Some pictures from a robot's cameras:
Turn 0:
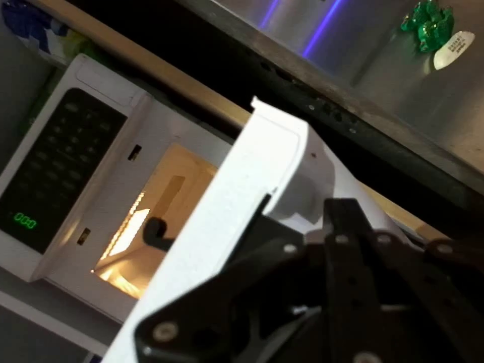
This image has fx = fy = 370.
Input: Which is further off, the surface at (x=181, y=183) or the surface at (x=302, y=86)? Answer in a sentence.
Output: In terms of distance to the camera, between the surface at (x=181, y=183) and the surface at (x=302, y=86) the larger belongs to the surface at (x=181, y=183).
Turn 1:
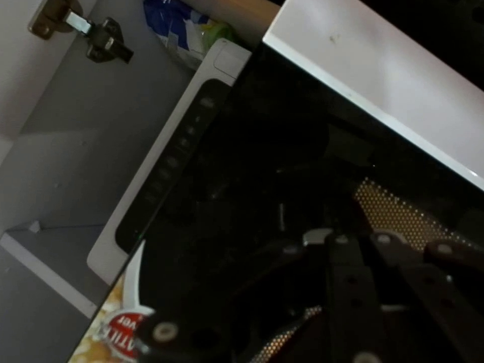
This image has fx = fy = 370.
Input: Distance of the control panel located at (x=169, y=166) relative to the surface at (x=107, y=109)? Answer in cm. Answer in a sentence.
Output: The vector from the surface at (x=107, y=109) to the control panel located at (x=169, y=166) has a length of 15.8cm.
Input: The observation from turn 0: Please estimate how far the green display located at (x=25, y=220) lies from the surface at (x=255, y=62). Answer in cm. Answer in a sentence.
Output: The Euclidean distance from the green display located at (x=25, y=220) to the surface at (x=255, y=62) measures 34.1cm.
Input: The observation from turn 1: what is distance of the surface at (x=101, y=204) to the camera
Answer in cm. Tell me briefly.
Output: The camera is separated from the surface at (x=101, y=204) by 56.9cm.
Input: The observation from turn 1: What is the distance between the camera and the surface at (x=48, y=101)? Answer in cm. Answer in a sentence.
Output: The z-distance from the camera to the surface at (x=48, y=101) is 40.0cm.
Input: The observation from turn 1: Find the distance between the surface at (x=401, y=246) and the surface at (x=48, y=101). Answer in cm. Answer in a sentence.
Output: A straight line from the surface at (x=401, y=246) to the surface at (x=48, y=101) would be 39.1cm long.
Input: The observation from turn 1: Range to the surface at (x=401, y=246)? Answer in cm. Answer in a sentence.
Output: Seen from the camera, the surface at (x=401, y=246) lies at a depth of 12.0cm.
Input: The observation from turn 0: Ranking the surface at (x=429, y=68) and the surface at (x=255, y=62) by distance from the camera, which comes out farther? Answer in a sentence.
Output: Of the pair the surface at (x=429, y=68) and the surface at (x=255, y=62), the one farther out is the surface at (x=255, y=62).
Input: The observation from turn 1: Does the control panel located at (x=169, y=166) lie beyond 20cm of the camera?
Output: yes
